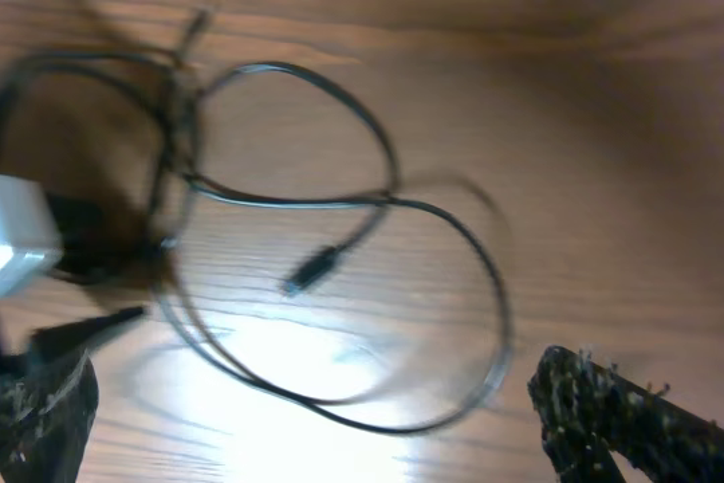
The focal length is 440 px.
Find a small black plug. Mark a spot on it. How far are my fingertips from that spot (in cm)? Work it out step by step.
Where the fingertips would meet: at (305, 399), depth ≈ 9.5 cm
Small black plug: at (318, 266), depth ≈ 29.1 cm
Forward = object depth - fingertip depth = 29.1 - 9.5 = 19.6 cm
Right of the fingertips ≈ 0.8 cm
Down from the fingertips ≈ -1.7 cm
Distance = √(forward² + right² + down²) = √(19.6² + 0.8² + (-1.7)²) = 19.7 cm
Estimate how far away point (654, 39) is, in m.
0.258
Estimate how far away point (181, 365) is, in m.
0.308
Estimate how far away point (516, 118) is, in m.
0.271
